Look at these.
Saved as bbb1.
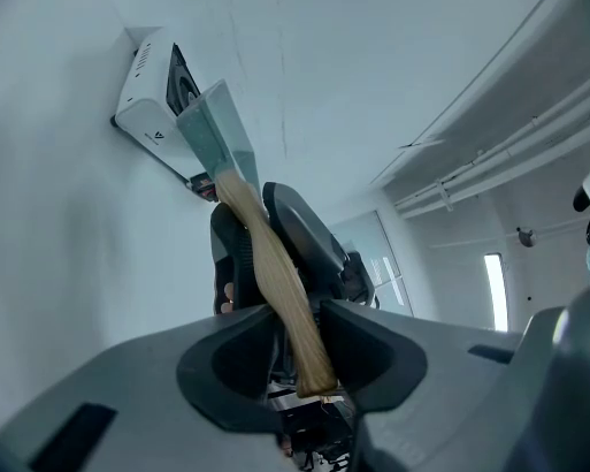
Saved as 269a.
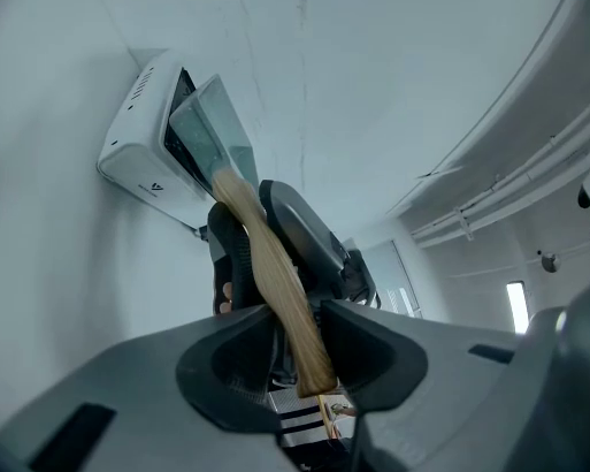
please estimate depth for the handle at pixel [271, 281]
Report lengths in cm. Around 9.3 cm.
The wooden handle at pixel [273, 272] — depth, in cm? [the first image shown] Looks like 9.4 cm.
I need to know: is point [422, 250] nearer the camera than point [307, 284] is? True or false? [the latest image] False.
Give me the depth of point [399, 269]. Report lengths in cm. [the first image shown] 229.7 cm from the camera.
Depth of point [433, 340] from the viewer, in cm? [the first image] I'd say 4.6 cm.
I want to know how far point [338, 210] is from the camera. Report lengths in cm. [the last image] Maybe 122.0 cm.
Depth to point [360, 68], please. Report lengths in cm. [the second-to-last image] Somewhere near 40.6 cm.
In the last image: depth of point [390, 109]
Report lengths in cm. That's 45.1 cm.
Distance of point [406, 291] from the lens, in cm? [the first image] Approximately 229.4 cm.
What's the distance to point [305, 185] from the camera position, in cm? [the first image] It's about 130.1 cm away.
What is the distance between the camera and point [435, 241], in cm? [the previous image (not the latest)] Looks like 216.4 cm.
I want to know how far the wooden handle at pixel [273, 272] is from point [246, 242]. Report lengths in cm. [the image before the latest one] It comes to 2.7 cm.
